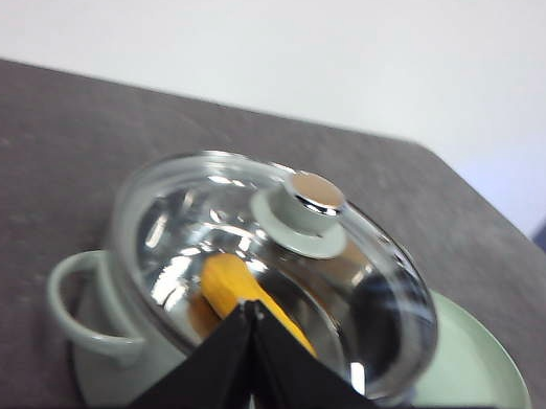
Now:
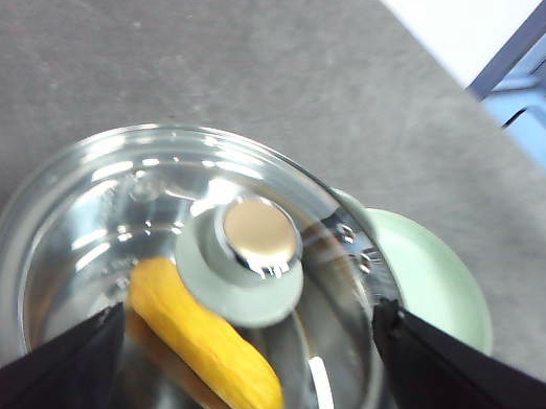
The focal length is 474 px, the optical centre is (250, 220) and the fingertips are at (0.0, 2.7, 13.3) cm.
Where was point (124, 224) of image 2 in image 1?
[205, 240]
